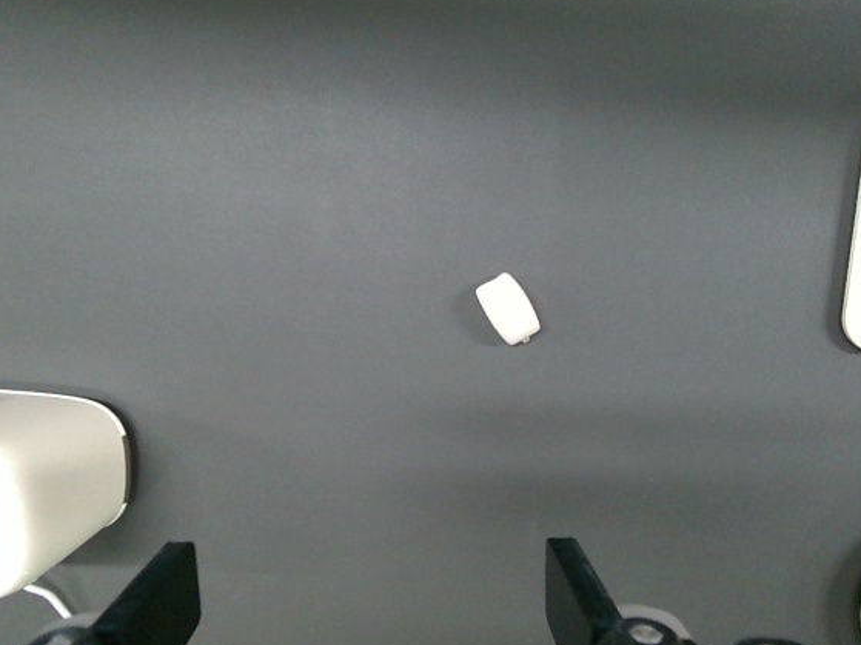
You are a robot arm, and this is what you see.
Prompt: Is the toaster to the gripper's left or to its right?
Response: left

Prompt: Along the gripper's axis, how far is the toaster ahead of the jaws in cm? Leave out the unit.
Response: 25.6

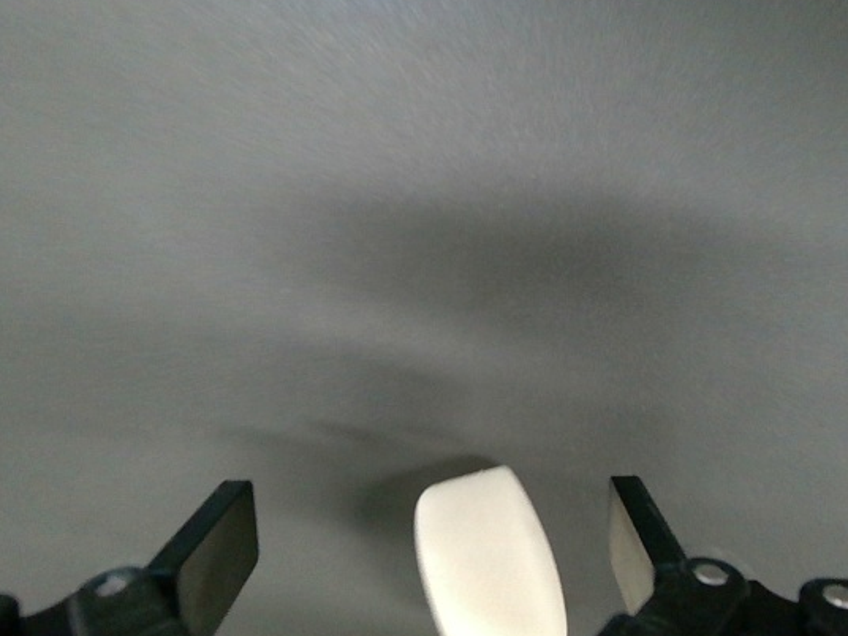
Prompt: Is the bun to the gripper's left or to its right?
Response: right

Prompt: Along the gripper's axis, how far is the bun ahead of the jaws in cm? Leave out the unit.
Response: 1.9

